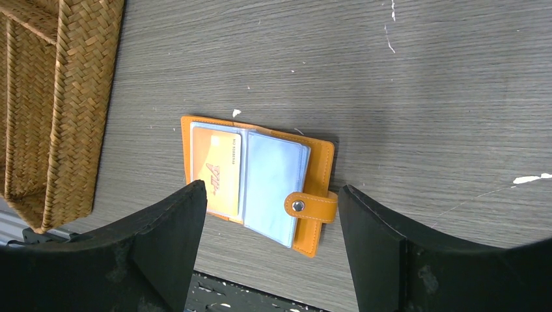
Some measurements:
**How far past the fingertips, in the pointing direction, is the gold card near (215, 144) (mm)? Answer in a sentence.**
Looking down the gripper's axis, the fingertips are behind the gold card near (215, 144) by 101 mm.

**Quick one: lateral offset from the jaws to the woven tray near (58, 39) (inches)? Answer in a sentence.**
The side offset from the fingertips to the woven tray near (58, 39) works out to 7.8 in left.

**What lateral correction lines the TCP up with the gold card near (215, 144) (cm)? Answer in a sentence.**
The left-right offset of the gold card near (215, 144) with respect to the end effector is 5.7 cm left.

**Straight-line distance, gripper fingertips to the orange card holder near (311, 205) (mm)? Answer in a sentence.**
The orange card holder near (311, 205) is located 78 mm from the end effector's fingertips.

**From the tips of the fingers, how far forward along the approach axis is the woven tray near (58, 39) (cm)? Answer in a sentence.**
Looking down the gripper's axis, the fingertips are behind the woven tray near (58, 39) by 16.2 cm.

